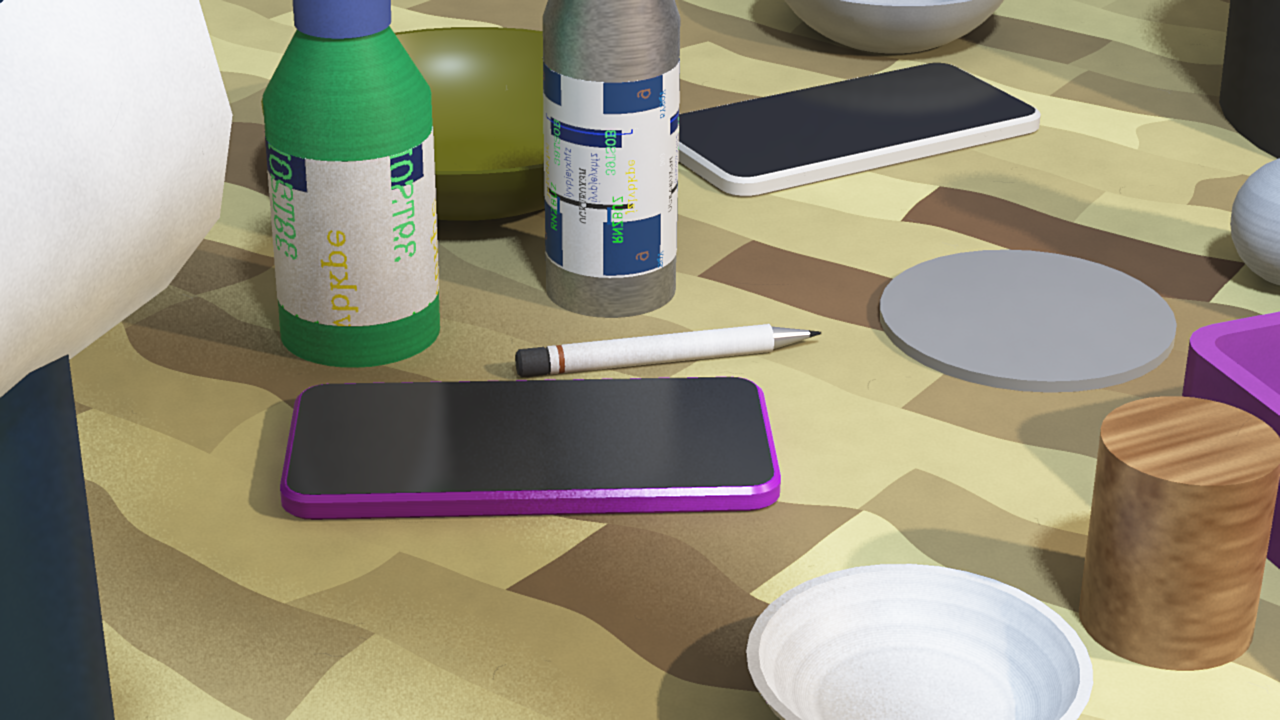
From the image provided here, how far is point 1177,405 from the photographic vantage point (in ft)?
1.909

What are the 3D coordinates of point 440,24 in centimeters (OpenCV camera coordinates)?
(-9.0, -15.1, 100.5)

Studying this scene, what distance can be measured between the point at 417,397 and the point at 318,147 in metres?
0.082

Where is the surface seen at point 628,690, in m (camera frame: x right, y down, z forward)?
(-0.003, 0.083, 0.563)

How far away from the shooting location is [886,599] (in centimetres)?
57.9

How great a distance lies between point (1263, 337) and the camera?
0.651m

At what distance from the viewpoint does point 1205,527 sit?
55.2 cm

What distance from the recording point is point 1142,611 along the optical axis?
0.567 m

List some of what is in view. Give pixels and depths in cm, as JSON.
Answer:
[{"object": "pen", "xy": [655, 349], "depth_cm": 71.2}, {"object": "cylinder", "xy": [1179, 532], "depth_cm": 55.3}]

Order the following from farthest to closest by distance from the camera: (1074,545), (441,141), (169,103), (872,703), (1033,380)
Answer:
(441,141), (1033,380), (1074,545), (872,703), (169,103)

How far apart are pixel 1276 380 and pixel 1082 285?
11.3 cm

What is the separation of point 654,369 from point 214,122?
0.354 m

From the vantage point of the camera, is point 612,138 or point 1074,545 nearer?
point 1074,545

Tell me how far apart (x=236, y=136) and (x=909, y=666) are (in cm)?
42.7

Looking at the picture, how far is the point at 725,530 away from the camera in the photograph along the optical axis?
630 mm

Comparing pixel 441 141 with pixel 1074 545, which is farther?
pixel 441 141

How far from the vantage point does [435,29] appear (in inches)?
35.17

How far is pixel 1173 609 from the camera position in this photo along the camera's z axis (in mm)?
564
